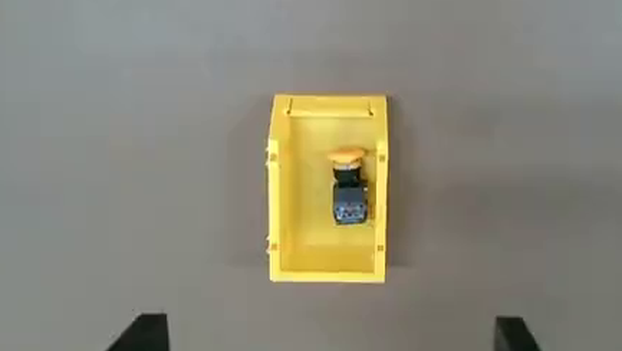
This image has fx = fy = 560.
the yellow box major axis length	18.3 cm.
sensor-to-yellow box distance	60.5 cm.
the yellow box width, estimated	11.3 cm.
